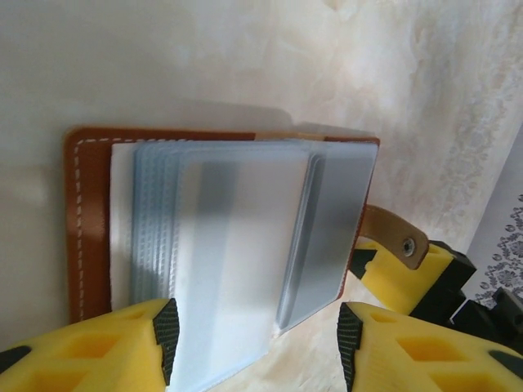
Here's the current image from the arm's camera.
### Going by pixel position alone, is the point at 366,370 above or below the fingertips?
Below.

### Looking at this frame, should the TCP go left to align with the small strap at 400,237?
No.

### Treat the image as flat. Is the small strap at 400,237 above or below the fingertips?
Above.

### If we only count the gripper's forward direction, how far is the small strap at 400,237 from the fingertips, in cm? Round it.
Roughly 8 centimetres.

